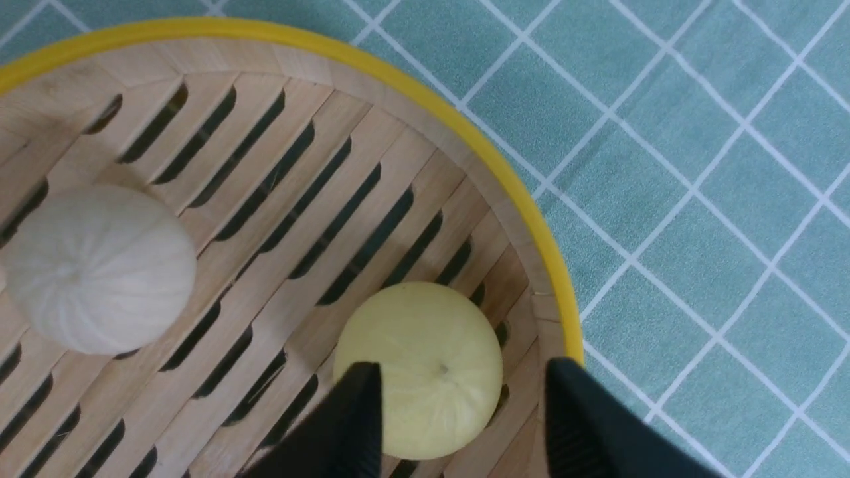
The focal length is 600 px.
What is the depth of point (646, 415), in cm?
24.7
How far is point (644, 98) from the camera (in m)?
0.257
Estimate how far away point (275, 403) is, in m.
0.208
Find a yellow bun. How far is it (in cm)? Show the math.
Position in the image: (425, 352)
Edges: (371, 295), (473, 439)
Size in the image = sqrt((473 - 371)^2 + (439 - 295)^2) = 176 px
True size: about 5.3 cm
Distance = focal length * true size / size in the image = 600 * 5.3 / 176 = 18.1 cm
